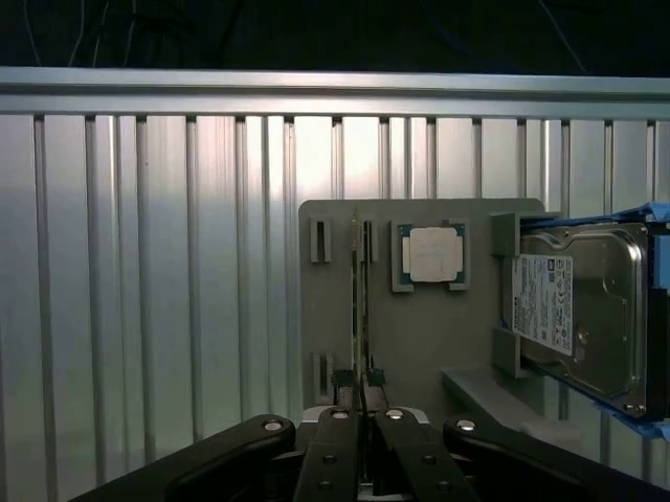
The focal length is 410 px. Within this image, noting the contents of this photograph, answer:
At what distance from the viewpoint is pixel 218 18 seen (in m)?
1.139

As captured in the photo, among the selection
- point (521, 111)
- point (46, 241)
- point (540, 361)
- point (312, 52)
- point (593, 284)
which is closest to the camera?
point (593, 284)

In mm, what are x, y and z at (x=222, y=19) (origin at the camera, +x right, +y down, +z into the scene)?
(-311, -662, 1139)

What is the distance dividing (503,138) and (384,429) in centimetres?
32.0

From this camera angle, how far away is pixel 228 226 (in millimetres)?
340

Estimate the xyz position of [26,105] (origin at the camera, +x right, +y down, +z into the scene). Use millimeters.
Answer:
(-247, -122, 327)

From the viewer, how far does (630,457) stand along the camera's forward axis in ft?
1.206

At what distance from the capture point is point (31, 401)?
332mm

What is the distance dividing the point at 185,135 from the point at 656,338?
1.124ft

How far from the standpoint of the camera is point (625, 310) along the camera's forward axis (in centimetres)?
21.1

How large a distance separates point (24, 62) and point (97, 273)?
3.904 ft

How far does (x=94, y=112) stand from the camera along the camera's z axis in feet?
1.084

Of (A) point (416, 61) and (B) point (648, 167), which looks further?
(A) point (416, 61)

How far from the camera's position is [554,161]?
35.7 cm

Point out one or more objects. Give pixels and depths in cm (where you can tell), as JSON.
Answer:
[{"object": "holder", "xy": [418, 350], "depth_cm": 34.3}, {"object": "square silver processor chip", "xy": [430, 255], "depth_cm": 32.9}, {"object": "ram", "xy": [359, 292]}, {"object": "hard drive", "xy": [581, 309], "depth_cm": 24.2}]

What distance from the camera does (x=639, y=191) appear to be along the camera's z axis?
0.362m

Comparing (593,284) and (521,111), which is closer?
(593,284)

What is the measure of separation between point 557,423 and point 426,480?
183mm
